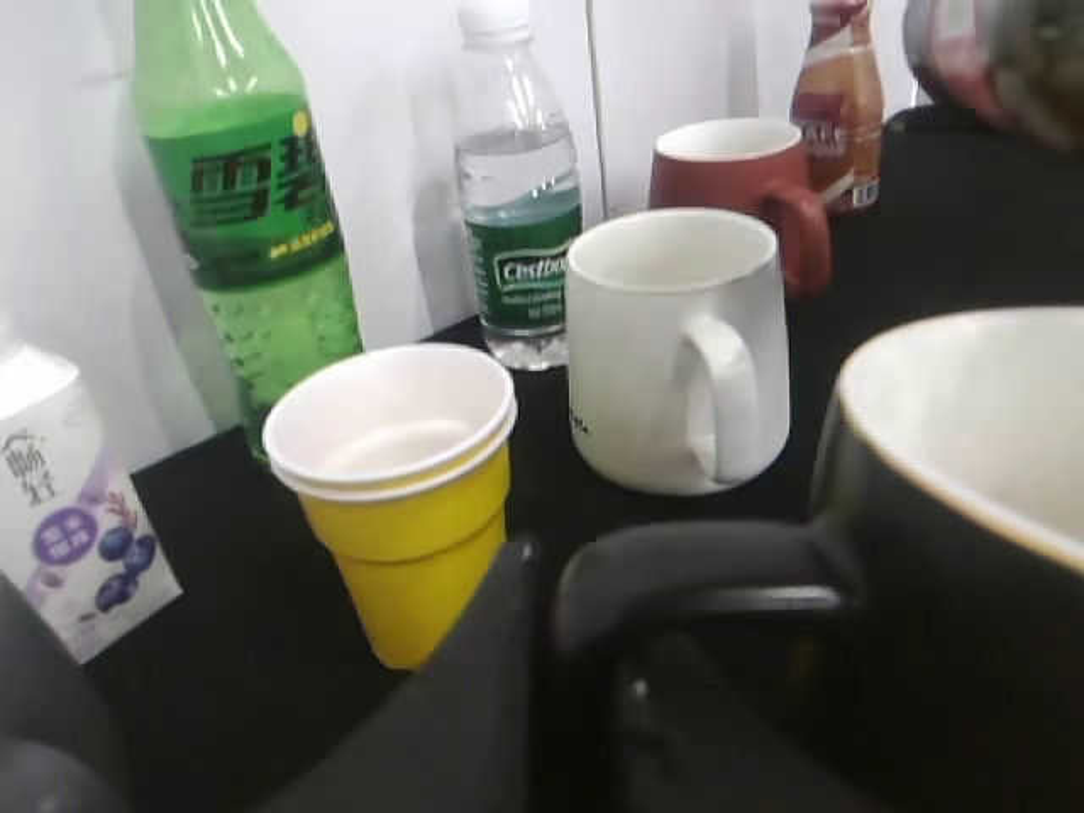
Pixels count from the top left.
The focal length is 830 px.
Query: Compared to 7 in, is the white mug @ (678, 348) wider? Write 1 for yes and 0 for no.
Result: 0
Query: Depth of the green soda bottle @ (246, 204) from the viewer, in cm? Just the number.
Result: 27.5
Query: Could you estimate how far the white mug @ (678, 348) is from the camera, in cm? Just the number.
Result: 27.4
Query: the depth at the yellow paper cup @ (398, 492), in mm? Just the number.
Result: 201
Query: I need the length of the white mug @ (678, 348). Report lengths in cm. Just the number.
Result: 10.9
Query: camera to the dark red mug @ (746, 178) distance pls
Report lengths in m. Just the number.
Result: 0.388
